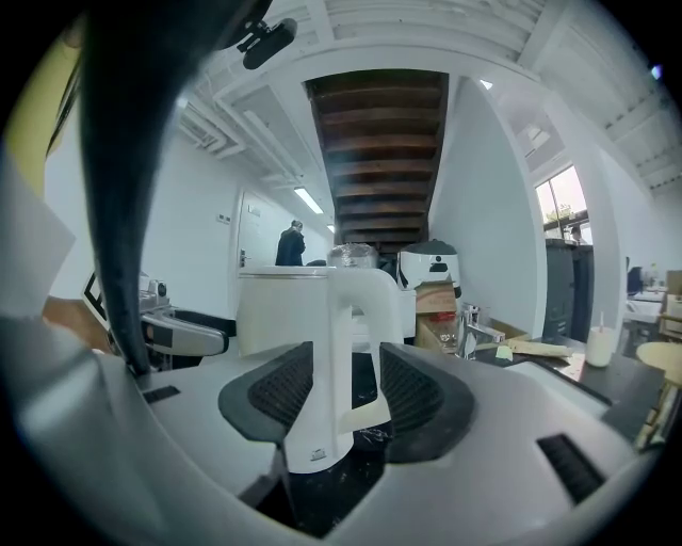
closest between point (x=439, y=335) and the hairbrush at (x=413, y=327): not in view
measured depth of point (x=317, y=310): 133mm
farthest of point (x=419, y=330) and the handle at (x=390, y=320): point (x=419, y=330)
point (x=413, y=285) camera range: 1102mm
